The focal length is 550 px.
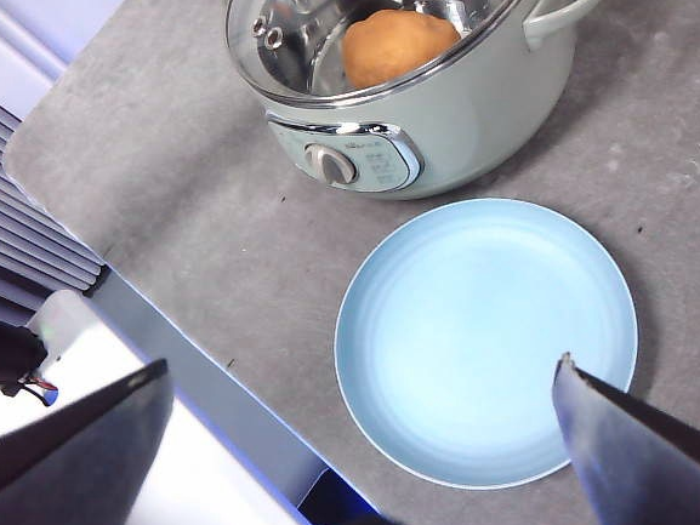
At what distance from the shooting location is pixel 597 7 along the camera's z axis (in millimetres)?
457

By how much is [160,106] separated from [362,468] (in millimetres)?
495

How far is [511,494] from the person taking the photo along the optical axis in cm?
33.5

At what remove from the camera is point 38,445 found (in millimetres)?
88

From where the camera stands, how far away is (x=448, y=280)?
40.6cm

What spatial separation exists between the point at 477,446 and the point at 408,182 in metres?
0.186

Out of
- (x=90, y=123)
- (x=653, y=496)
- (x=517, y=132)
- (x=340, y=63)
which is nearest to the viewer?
(x=653, y=496)

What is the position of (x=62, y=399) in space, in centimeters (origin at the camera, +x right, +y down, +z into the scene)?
(-27.5, 13.2, 53.4)

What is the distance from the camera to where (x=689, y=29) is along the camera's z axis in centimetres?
41.3

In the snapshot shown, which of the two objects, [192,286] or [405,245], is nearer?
[405,245]

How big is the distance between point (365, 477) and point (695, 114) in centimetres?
34.5

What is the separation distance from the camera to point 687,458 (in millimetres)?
86

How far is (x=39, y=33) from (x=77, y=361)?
117.0cm

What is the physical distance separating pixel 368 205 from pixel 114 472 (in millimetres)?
385

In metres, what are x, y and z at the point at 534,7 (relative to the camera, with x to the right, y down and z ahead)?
(0.110, -0.152, 0.328)

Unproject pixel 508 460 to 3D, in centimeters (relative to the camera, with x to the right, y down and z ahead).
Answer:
(9.8, 12.2, 33.3)

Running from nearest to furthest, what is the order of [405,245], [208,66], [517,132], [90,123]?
[517,132] → [405,245] → [208,66] → [90,123]

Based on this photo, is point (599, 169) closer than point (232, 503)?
Yes

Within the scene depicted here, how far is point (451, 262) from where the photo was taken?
0.410 metres

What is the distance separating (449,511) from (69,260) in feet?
5.290

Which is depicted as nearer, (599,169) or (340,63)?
(599,169)

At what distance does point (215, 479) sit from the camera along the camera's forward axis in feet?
1.442

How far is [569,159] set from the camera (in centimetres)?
41.2
